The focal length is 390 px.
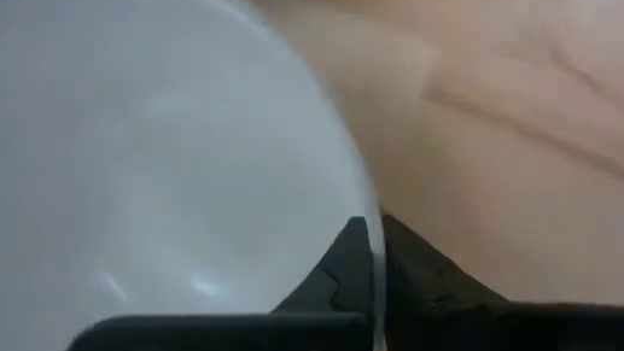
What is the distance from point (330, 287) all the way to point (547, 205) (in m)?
0.105

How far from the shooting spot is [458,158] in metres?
0.150

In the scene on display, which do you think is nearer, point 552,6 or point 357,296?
point 357,296

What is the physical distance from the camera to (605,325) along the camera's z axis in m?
0.035

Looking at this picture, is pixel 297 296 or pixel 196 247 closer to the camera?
pixel 297 296

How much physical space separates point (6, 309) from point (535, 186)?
7.50 inches

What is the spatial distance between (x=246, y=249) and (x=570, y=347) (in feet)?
0.365

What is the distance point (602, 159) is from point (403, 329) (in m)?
0.099

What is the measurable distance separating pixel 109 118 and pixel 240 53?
2.14 inches

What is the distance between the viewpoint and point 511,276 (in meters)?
0.145

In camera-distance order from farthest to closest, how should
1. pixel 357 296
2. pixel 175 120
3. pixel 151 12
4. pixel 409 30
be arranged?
pixel 409 30 → pixel 175 120 → pixel 151 12 → pixel 357 296

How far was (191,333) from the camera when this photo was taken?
1.42 inches

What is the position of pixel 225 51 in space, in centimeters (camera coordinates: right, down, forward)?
(-2.5, -3.5, 11.1)

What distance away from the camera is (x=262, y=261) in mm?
135

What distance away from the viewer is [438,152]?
15.5cm

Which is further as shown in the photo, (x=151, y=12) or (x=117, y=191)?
(x=117, y=191)

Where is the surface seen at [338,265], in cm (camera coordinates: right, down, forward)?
(0.5, 1.7, 7.5)

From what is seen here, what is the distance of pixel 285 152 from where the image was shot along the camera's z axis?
0.396ft

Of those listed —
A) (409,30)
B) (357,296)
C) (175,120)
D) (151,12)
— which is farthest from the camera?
(409,30)

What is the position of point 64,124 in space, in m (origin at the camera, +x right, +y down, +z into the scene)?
(-0.082, -0.017, 0.132)

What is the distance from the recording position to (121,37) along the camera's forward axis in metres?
0.114

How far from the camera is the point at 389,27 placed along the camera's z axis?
16.0cm
